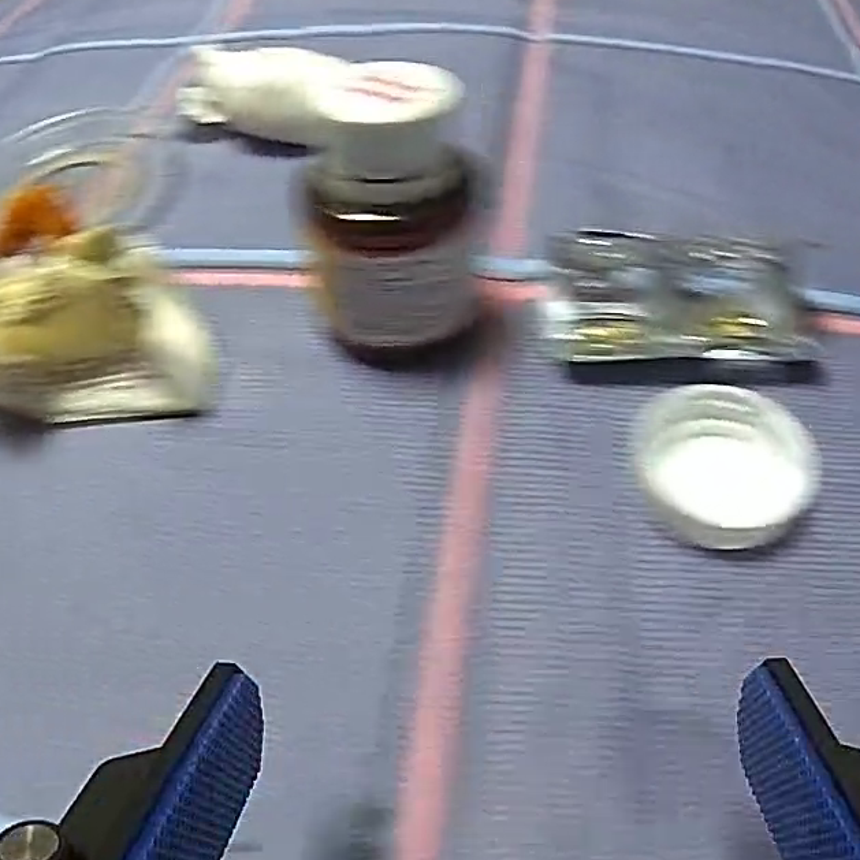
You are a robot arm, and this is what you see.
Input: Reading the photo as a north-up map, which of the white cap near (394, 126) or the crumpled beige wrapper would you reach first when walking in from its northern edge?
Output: the white cap
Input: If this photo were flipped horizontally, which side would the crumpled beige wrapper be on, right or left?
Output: right
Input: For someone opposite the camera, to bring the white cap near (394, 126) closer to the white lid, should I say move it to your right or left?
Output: left
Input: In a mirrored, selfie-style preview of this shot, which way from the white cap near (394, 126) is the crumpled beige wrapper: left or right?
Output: right
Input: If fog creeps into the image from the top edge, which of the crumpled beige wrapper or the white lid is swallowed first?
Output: the crumpled beige wrapper
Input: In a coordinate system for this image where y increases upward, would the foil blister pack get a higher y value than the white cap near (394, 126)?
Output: no
